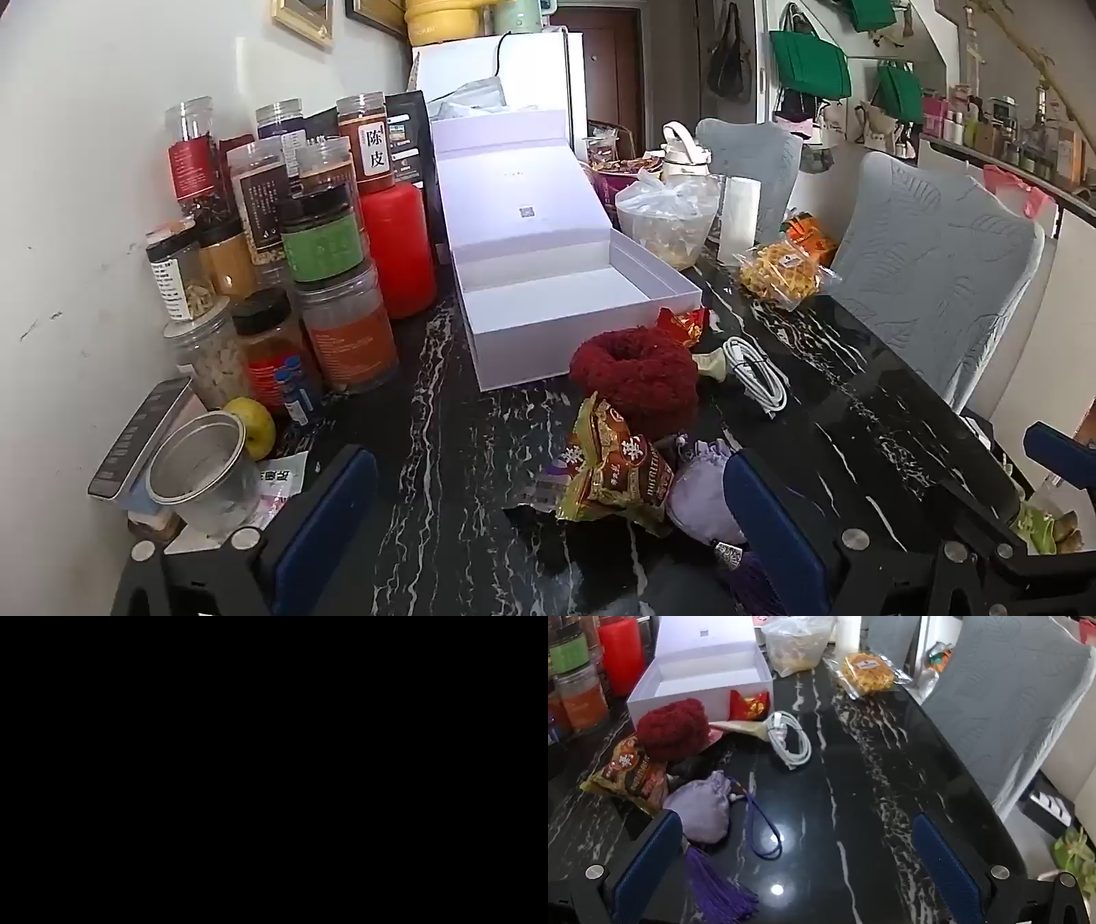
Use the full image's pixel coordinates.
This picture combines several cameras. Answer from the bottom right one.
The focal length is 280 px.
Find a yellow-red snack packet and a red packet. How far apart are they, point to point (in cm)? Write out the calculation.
Yellow-red snack packet: pixel (631, 776), depth ≈ 21.1 cm
Red packet: pixel (749, 705), depth ≈ 37.2 cm
Gap across the image ≈ 10.8 cm
Depth gap = 37.2 − 21.1 = 16.1 cm
Distance = √(gap across the image² + depth gap²) = √(10.8² + 16.1²) = 19.4 cm
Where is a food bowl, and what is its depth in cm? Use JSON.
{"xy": [796, 645], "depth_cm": 52.3}
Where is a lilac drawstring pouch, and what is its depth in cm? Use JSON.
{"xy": [703, 808], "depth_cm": 23.1}
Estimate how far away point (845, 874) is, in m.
0.209
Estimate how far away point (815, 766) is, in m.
0.326
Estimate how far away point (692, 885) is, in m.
0.191
